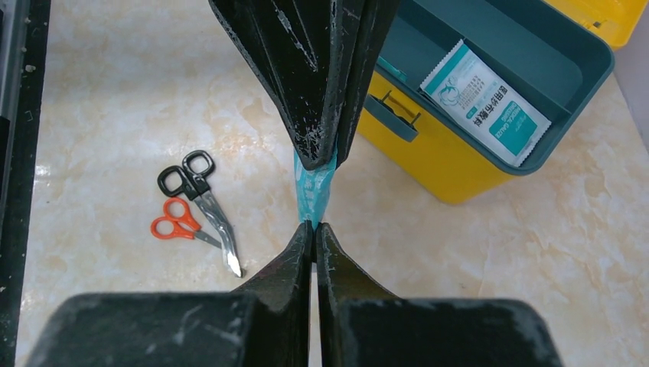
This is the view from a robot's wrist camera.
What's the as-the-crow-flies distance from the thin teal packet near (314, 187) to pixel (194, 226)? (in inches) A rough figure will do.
approx. 10 inches
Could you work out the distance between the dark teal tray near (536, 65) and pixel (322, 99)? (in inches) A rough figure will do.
approx. 11 inches
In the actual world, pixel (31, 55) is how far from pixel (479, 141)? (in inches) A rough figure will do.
approx. 20 inches
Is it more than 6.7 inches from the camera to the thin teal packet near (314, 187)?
no
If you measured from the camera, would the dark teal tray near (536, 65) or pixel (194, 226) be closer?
the dark teal tray near (536, 65)
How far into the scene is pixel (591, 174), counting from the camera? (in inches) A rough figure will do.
approx. 15 inches
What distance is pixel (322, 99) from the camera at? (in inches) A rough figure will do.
approx. 4 inches
